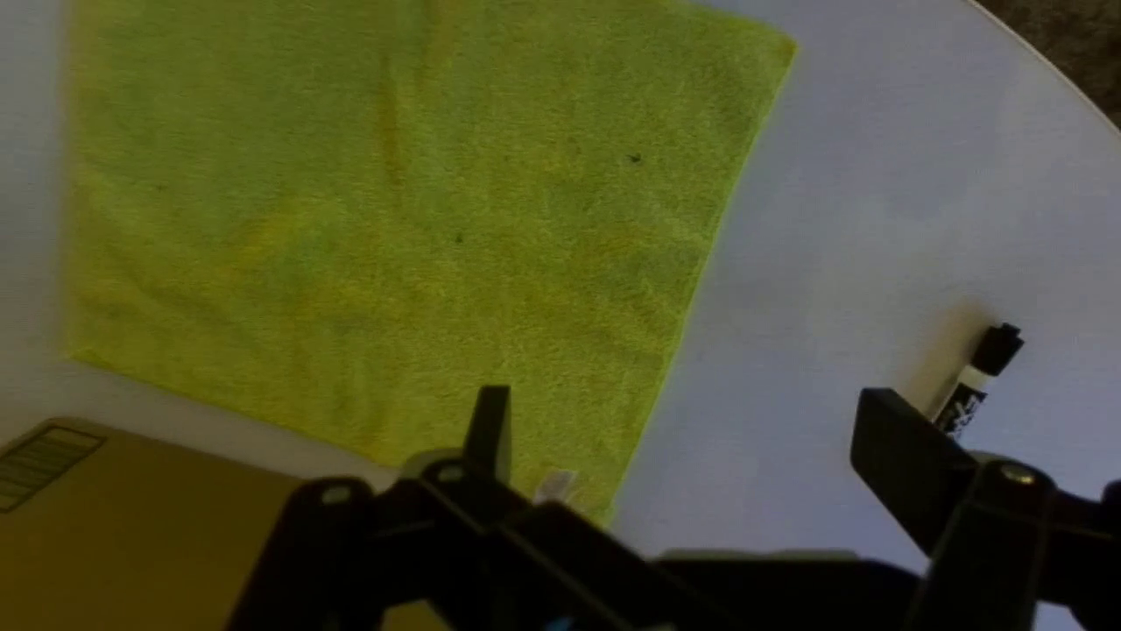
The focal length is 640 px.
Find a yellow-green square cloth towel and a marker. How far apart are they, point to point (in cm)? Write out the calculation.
Yellow-green square cloth towel: at (403, 185), depth ≈ 36.4 cm
Marker: at (998, 347), depth ≈ 36.7 cm
Gap across the image ≈ 35.1 cm
Depth gap = 36.7 − 36.4 = 0.3 cm
Total distance = √(gap across the image² + depth gap²) = √(35.1² + 0.3²) = 35.1 cm
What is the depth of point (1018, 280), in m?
0.36
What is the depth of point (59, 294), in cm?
40.7
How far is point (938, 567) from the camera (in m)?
0.09
